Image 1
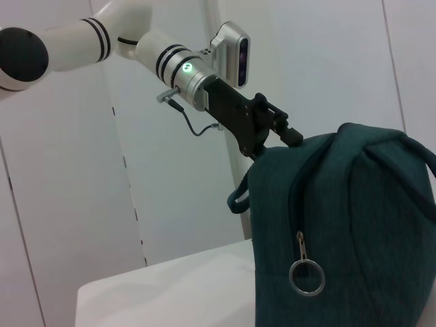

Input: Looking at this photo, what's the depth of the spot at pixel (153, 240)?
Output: 4.7 feet
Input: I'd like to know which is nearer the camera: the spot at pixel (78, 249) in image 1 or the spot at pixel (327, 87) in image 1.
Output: The spot at pixel (327, 87) in image 1
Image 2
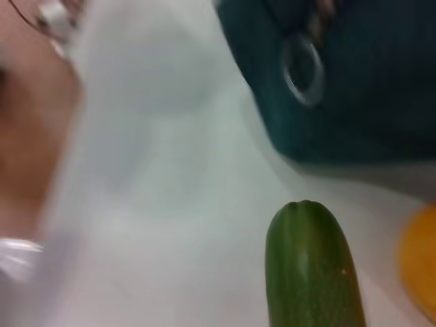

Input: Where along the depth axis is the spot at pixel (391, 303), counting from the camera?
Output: 0.6 feet
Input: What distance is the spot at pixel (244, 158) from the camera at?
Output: 0.8 feet
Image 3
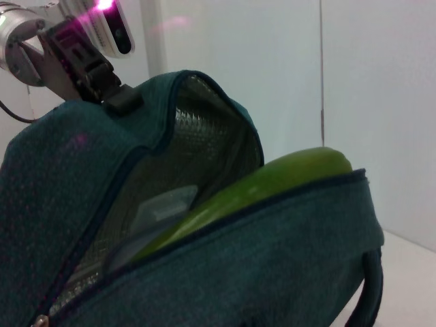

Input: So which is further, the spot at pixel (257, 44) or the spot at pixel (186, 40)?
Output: The spot at pixel (186, 40)
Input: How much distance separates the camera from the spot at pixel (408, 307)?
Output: 1.3 feet
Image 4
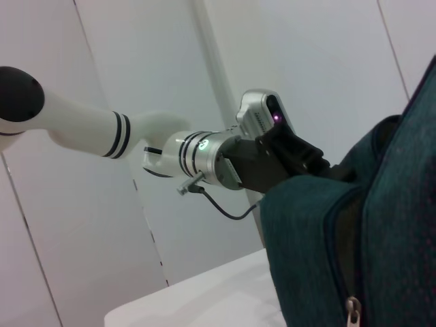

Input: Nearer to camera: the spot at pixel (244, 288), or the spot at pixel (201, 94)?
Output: The spot at pixel (244, 288)
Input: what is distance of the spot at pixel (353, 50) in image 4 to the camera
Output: 2.4 feet
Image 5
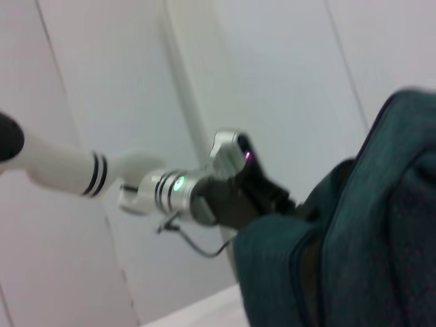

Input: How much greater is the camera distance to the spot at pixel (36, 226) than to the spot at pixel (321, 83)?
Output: 1.9 feet
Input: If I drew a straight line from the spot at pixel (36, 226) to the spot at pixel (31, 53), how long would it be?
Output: 1.8 feet
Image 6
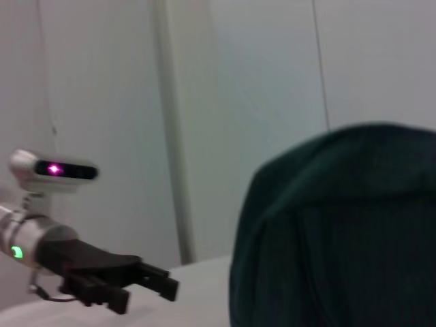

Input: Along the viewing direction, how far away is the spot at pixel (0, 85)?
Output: 4.1 feet
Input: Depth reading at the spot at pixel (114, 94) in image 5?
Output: 4.4 feet
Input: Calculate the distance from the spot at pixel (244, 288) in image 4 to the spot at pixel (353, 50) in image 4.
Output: 1.5 feet
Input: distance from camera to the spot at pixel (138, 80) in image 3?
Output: 3.9 feet
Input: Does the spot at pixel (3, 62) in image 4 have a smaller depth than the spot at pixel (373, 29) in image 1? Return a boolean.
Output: False
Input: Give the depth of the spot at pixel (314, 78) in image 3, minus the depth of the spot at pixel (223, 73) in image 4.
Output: -2.4 feet
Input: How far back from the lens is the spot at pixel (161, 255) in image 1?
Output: 4.7 feet
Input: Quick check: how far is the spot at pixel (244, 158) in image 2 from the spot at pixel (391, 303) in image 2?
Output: 0.3 feet
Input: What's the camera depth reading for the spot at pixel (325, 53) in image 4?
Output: 2.6 feet
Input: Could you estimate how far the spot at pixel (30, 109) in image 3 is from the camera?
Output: 4.1 feet
